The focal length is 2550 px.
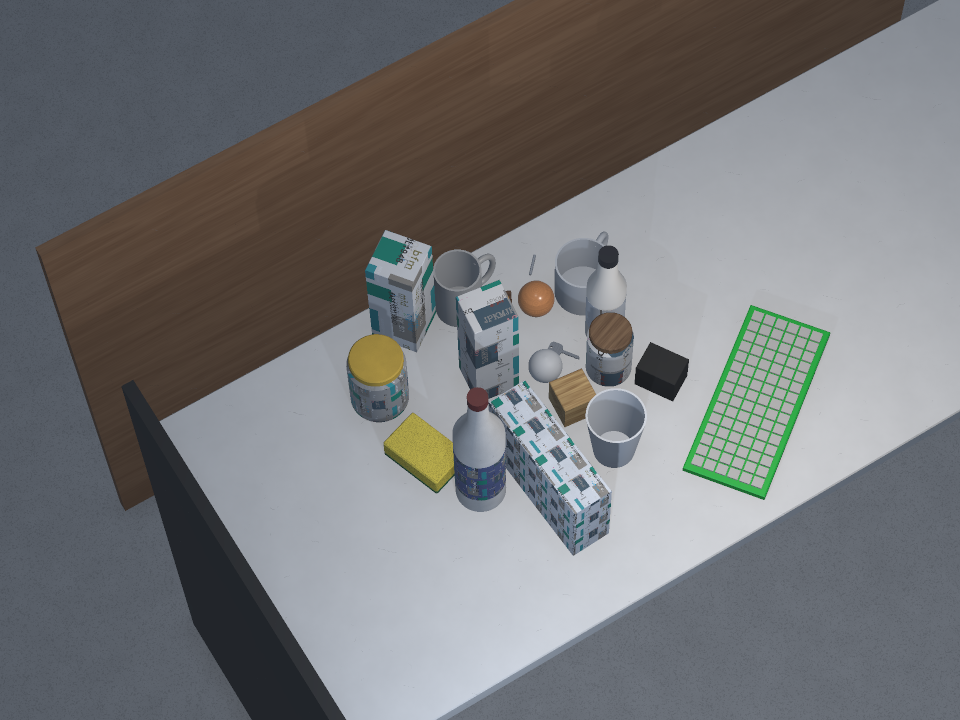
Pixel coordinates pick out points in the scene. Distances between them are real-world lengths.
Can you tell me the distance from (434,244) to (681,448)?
85.4 centimetres

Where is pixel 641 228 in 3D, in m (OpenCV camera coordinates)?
(0.255, -0.207, 4.026)

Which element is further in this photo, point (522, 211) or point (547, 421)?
point (522, 211)

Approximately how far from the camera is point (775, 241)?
401.1cm

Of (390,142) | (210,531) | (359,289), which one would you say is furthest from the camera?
(359,289)

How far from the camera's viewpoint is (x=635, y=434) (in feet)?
12.525

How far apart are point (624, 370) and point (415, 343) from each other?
322 millimetres

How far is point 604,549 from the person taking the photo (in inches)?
148.34

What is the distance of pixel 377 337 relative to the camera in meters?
3.794

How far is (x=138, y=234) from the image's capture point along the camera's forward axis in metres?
3.965

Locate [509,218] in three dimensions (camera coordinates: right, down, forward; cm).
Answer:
(5.3, -25.5, 460.7)

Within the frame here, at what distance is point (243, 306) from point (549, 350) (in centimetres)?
68.1

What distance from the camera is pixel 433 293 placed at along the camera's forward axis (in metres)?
3.897

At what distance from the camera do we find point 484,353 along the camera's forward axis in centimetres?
375.4

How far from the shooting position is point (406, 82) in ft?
13.286

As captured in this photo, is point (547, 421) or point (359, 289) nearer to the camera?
point (547, 421)

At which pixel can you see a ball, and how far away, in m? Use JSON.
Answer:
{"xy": [536, 298], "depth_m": 3.908}

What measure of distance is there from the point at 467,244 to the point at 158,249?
2.443ft
